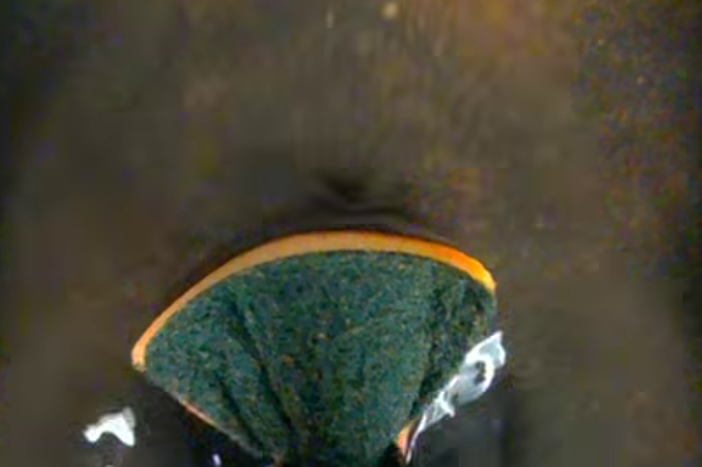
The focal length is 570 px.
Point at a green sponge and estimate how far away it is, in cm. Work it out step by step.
Location: (308, 354)
Opposite edges: (237, 441), (379, 252)
Size in pixels = sqrt((379 - 237)**2 + (441 - 252)**2) = 236 px
Physical size ~ 4.0 cm
Distance from the camera = focal length * physical size / size in pixels = 570 * 4.0 / 236 = 9.7 cm
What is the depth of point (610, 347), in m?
0.108
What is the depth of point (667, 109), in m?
0.109
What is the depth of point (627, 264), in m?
0.108
